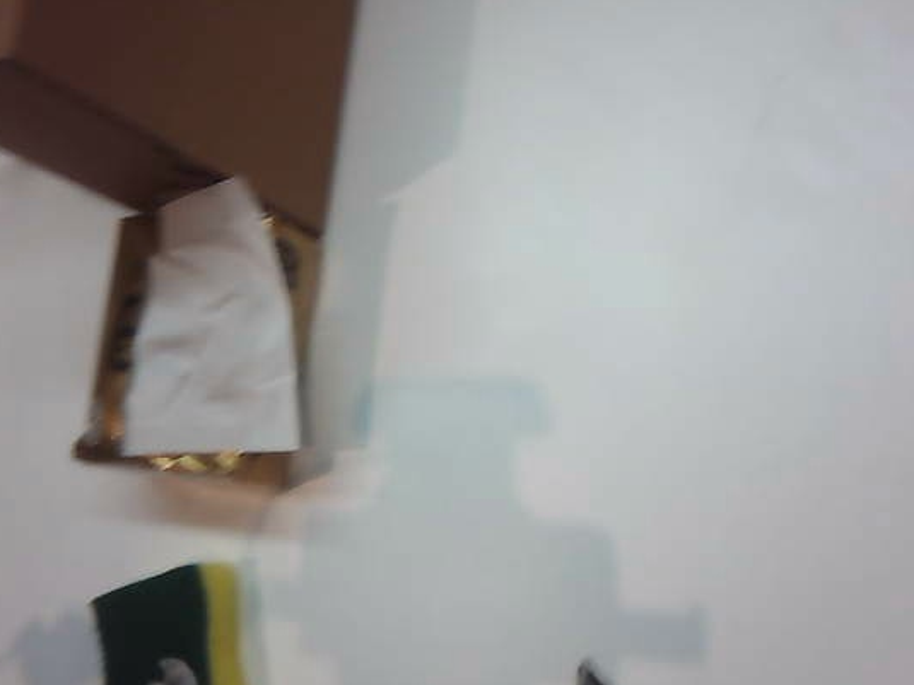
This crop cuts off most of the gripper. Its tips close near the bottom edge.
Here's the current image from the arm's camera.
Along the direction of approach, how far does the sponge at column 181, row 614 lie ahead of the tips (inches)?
About 7.8 inches, forward only.

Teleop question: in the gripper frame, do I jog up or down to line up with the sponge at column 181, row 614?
It's down.

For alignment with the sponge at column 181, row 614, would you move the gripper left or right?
My answer: left.

